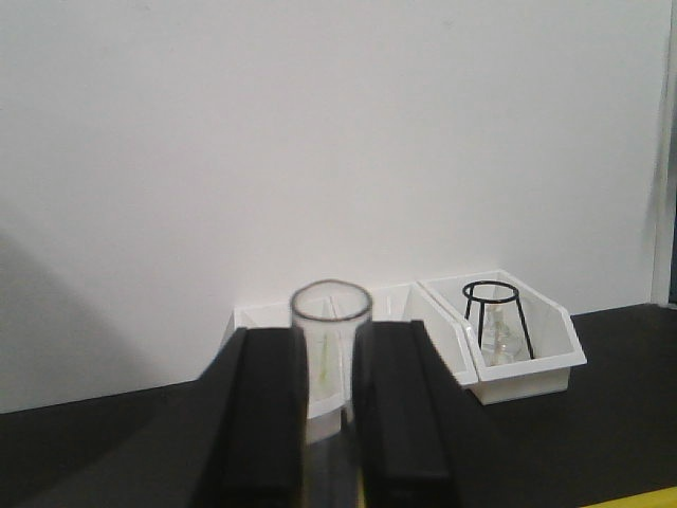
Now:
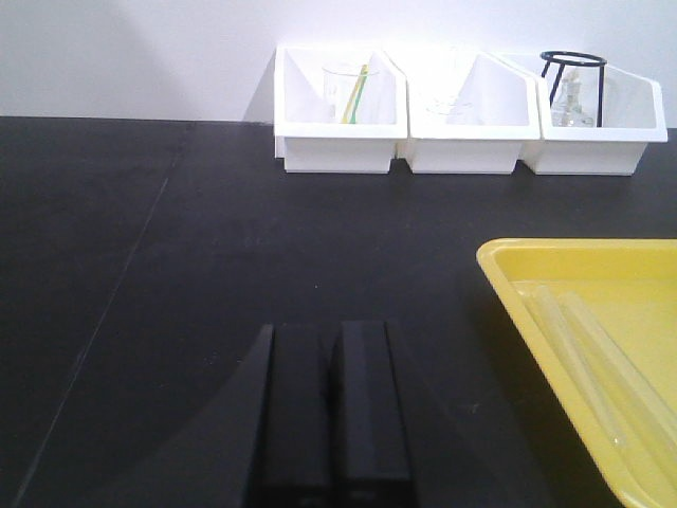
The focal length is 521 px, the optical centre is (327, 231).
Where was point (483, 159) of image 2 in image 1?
hidden
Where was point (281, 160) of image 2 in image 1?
hidden
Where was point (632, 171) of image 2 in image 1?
[566, 387]
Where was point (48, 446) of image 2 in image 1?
out of view
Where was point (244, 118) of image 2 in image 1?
hidden
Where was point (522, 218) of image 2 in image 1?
hidden
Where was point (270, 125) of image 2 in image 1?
hidden
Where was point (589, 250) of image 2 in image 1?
out of view
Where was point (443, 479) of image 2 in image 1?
on the gripper
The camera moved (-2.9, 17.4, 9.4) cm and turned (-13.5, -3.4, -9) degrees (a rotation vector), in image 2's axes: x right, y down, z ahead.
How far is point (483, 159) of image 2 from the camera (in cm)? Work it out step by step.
Same point in image 1: hidden, so can't triangulate
Depth ~ 64.2 cm
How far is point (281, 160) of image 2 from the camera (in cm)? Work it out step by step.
Same point in image 1: hidden, so can't triangulate
Depth ~ 67.2 cm
